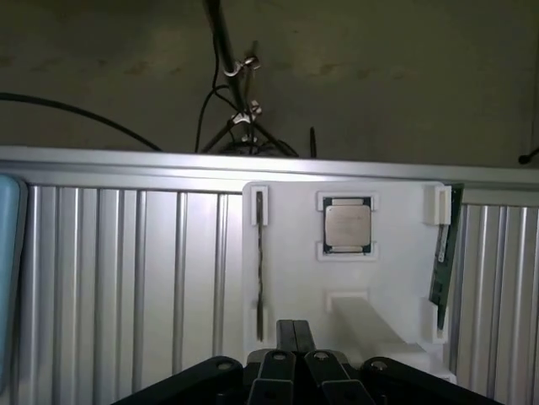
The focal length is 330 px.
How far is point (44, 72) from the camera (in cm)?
118.2
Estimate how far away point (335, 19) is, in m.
1.196
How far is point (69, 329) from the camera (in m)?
0.324
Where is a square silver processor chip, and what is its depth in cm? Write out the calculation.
Location: (347, 215)
Edge pixels: (347, 197), (347, 252)
Size in pixels = 252 - 197 = 55 px
Physical size ≈ 5.1 cm
Depth = focal length · physical size / size in pixels = 330 · 5.1 / 55 = 30.6 cm
